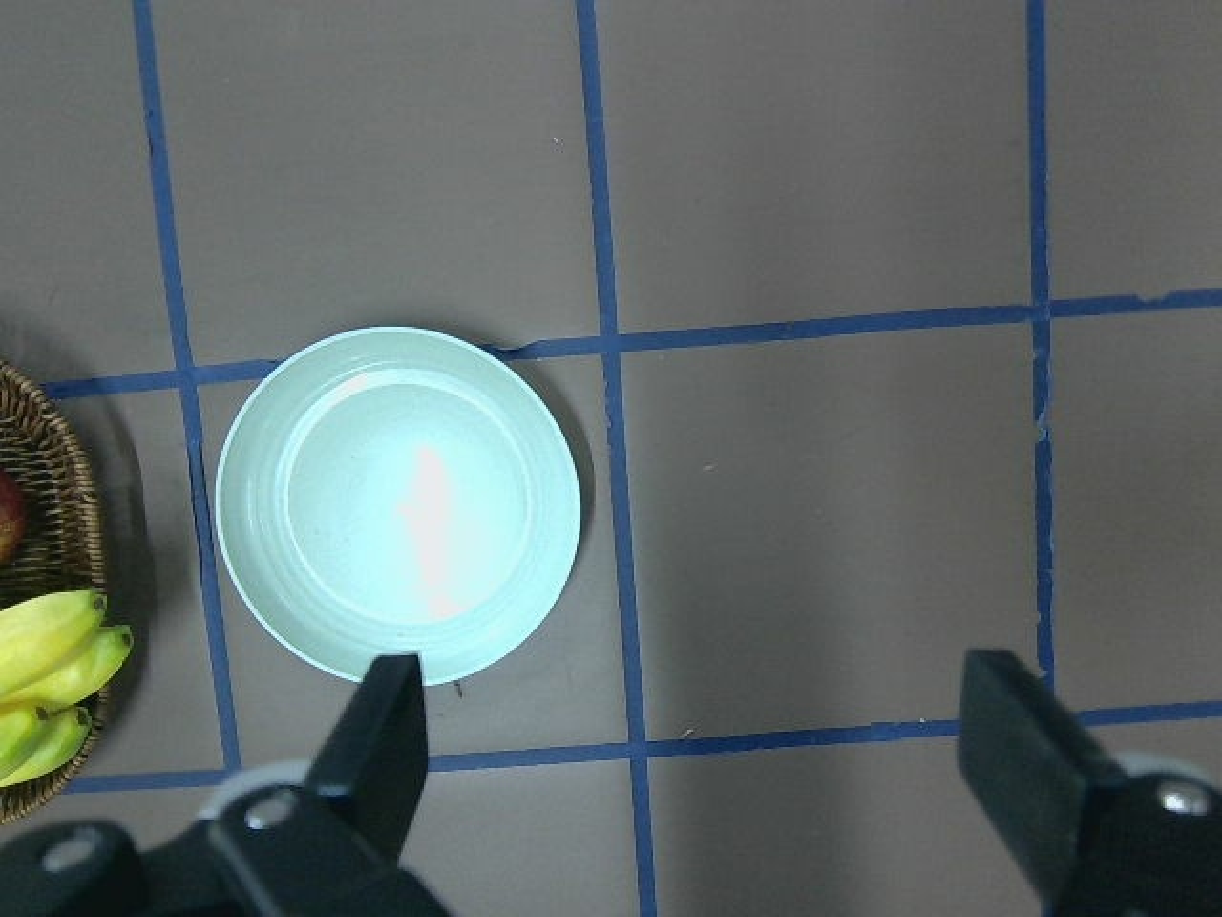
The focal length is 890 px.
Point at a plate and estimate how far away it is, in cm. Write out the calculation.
Pixel: (401, 497)
Opposite edges: (216, 505), (579, 505)
Size in pixels = 579 − 216 = 363 px
Real size ≈ 19.6 cm
Distance = focal length × real size ÷ size in pixels = 890 × 19.6 ÷ 363 = 48.1 cm
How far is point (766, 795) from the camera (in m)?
0.52
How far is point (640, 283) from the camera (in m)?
0.49
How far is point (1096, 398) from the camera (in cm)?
49.7
